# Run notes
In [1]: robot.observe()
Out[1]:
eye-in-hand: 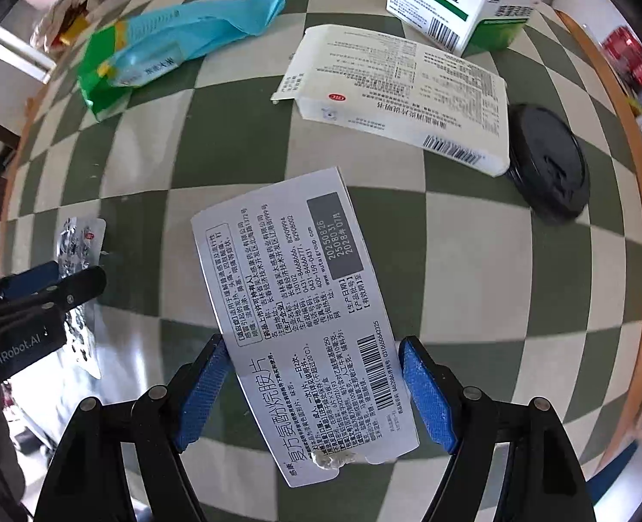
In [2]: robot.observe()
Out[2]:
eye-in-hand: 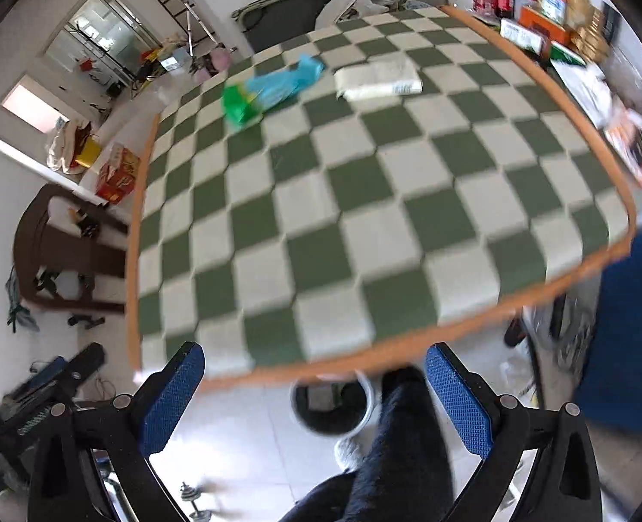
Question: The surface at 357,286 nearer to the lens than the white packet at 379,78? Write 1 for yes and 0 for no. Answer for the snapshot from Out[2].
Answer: 1

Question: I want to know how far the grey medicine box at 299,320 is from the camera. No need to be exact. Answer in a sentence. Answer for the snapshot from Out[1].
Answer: It's about 0.12 meters away.

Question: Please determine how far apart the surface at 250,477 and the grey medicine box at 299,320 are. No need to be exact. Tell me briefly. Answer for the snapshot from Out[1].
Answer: Close to 0.14 meters.

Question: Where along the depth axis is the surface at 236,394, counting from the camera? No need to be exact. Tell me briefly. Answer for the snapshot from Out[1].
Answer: Roughly 0.15 meters.

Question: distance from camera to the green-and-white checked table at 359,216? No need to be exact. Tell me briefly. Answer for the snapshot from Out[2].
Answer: 0.30 meters from the camera.

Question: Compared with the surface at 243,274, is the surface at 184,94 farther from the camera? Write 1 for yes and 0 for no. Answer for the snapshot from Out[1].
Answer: 1

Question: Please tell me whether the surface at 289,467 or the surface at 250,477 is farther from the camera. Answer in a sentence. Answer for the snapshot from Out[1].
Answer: That's the surface at 250,477.

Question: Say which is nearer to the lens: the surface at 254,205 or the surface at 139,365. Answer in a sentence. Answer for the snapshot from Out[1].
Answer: The nearer one is the surface at 254,205.

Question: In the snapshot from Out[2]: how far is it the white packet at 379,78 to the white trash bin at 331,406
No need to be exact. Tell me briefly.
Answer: 0.93 meters or so.

